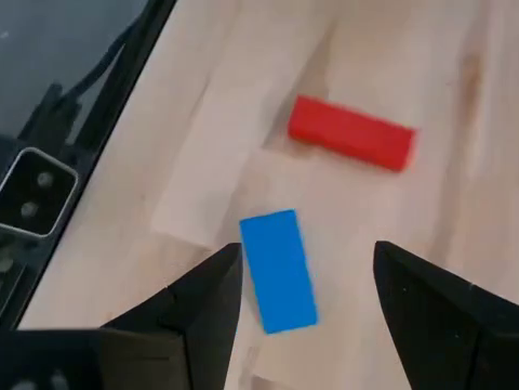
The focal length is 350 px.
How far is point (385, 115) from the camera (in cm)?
22.7
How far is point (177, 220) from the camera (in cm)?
21.5
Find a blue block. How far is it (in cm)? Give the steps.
Location: (274, 247)
Edge pixels: (266, 215), (291, 328)
Apparent size = √((291 - 266)² + (328 - 215)²) = 116 px
True size ≈ 6.3 cm
Depth = focal length × true size / apparent size = 350 × 6.3 / 116 = 19.0 cm
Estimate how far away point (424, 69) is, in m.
0.235
